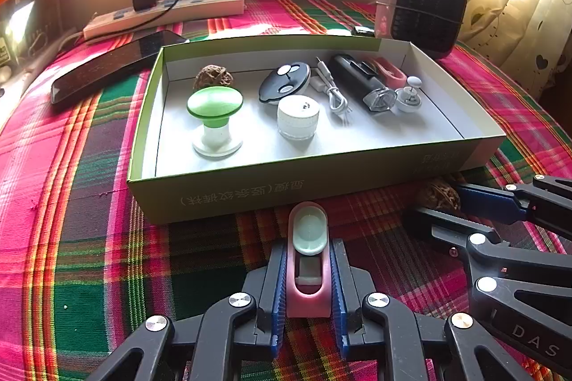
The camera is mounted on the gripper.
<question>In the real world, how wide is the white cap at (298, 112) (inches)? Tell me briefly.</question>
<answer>1.0 in or so.</answer>
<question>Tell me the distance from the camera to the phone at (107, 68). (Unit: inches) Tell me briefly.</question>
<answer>8.0 in, roughly.</answer>
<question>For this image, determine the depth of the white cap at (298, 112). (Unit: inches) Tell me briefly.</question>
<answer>I'd say 6.6 in.</answer>
